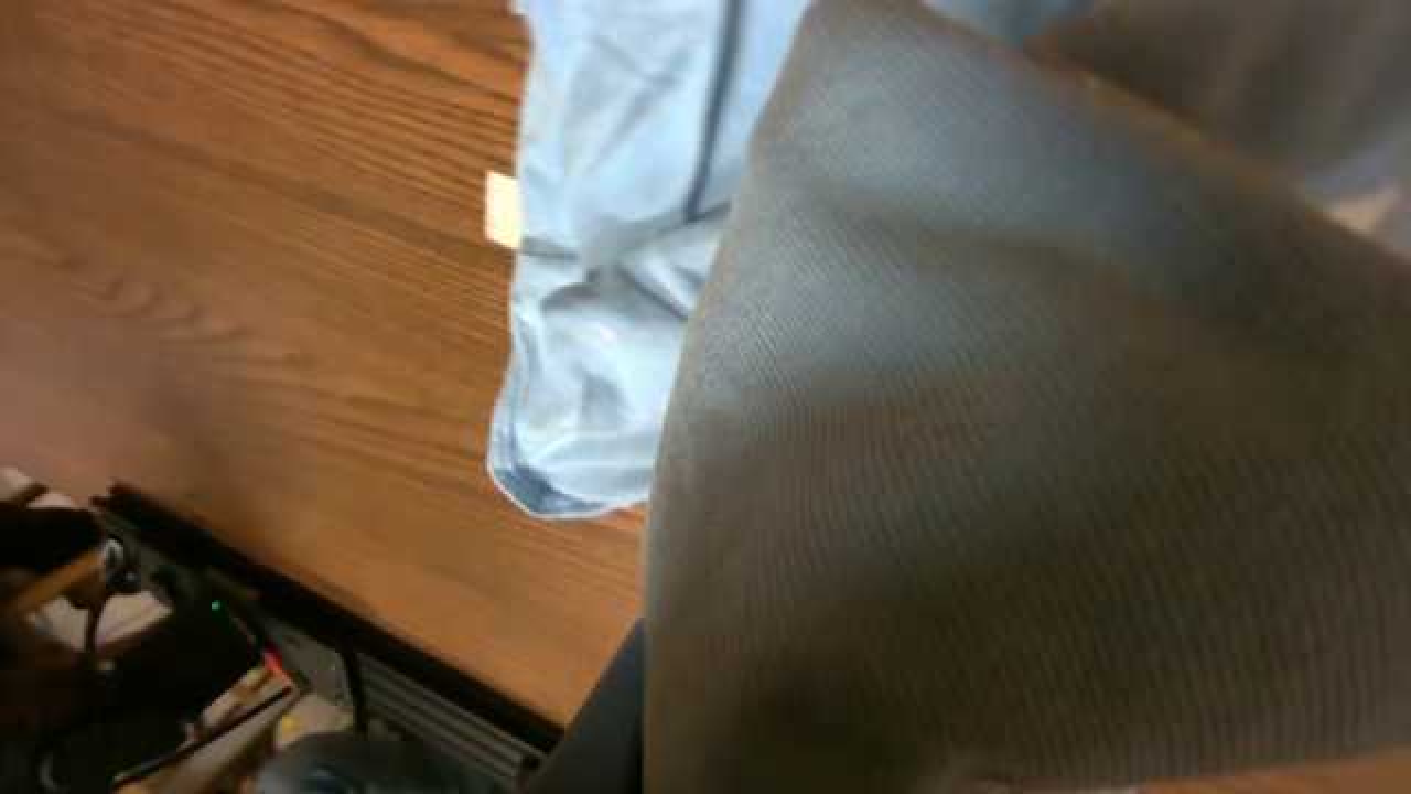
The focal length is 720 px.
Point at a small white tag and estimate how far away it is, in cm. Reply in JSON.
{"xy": [505, 208], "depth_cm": 26.0}
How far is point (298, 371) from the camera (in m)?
0.36
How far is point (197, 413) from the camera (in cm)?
42.8
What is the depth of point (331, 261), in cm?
31.2
